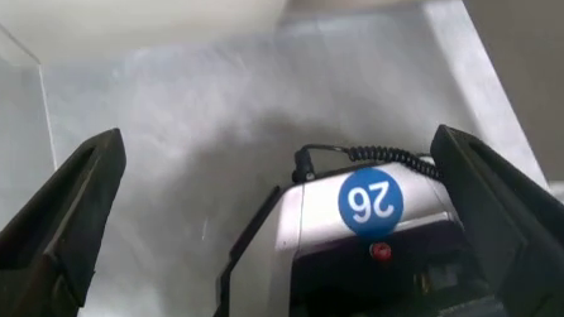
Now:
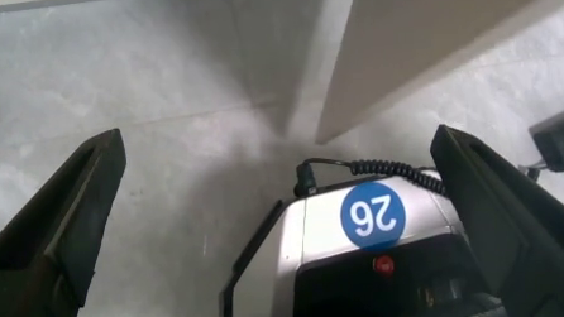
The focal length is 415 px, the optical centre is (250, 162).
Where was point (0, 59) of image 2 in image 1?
[94, 104]
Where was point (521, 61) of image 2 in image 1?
out of view
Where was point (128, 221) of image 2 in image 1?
hidden
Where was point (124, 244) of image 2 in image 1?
hidden
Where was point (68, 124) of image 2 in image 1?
[166, 170]
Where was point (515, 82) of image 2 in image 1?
out of view
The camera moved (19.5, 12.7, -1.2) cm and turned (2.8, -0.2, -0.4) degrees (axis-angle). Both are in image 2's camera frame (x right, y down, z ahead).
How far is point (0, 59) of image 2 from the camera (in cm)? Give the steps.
In image 1: (94, 104)
Lens distortion: small
Corrected for the turn = (94, 104) rotated by (-2.8, 0.2, 0.4) degrees = (97, 124)
Disparity in x = 97 - 0 = 97 px
Pixels from centre = 97 - 250 = -153 px
Depth = (focal length · move right - pixels from centre · move ahead) / disparity = (415 · 19.5 - (-153) · (-1.2)) / 97 = (8092.5 - 183.6) / 97 = 7908.9 / 97 = 81.5 cm
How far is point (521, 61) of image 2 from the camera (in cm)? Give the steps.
In image 1: out of view, so can't triangulate
Depth ≈ 95.6 cm
